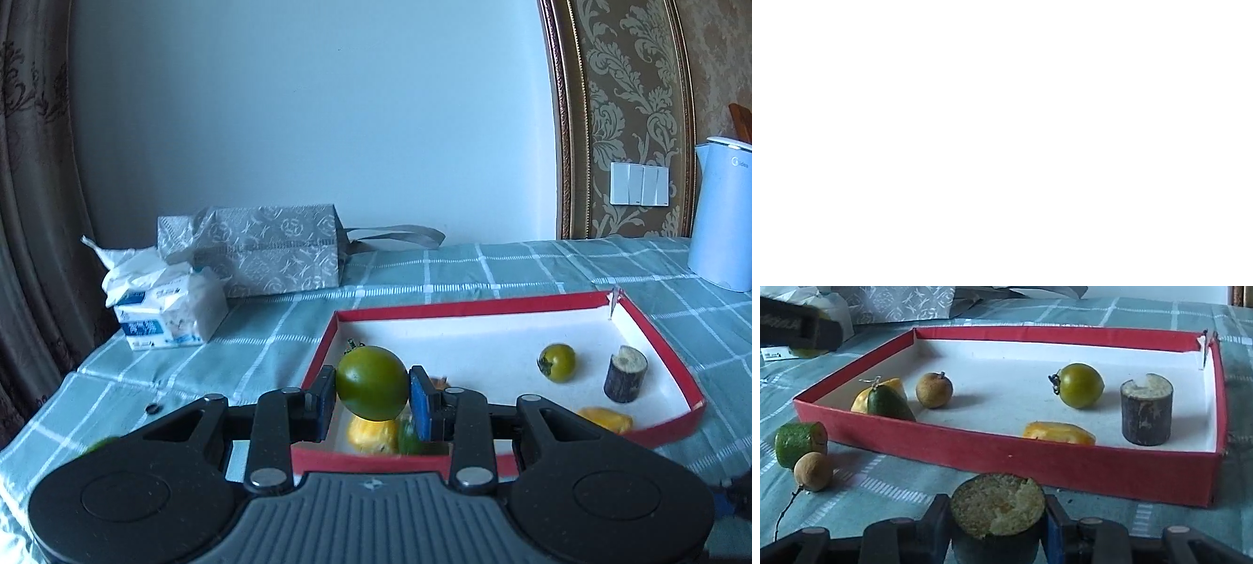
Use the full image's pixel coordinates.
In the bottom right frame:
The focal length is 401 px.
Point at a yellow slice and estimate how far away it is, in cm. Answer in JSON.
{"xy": [1058, 432], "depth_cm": 21.7}
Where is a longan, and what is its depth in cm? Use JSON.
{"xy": [812, 472], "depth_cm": 23.9}
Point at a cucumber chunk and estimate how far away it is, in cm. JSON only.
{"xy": [799, 443], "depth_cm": 25.9}
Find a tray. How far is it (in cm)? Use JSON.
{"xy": [1009, 451], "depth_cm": 22.0}
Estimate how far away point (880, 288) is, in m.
0.592
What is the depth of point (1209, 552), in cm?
7.5
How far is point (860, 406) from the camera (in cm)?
30.1
